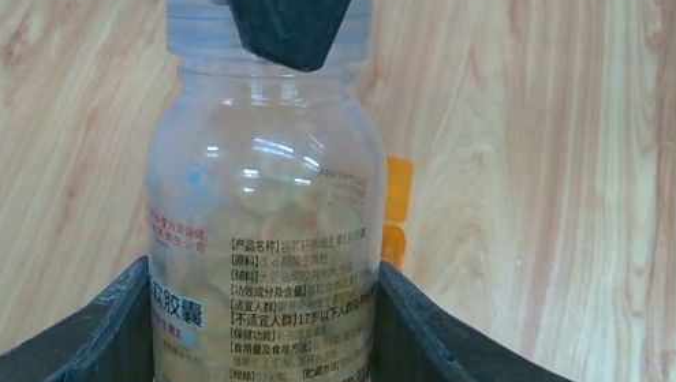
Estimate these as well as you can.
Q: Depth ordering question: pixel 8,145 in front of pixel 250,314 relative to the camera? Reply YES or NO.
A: NO
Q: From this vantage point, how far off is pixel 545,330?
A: 34.1 cm
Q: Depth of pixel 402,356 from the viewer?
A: 11.1 cm
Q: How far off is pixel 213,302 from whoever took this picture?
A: 10.6 cm
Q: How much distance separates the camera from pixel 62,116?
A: 43.8 cm
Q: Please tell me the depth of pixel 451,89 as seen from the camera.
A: 41.0 cm
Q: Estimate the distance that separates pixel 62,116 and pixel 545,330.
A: 36.9 cm
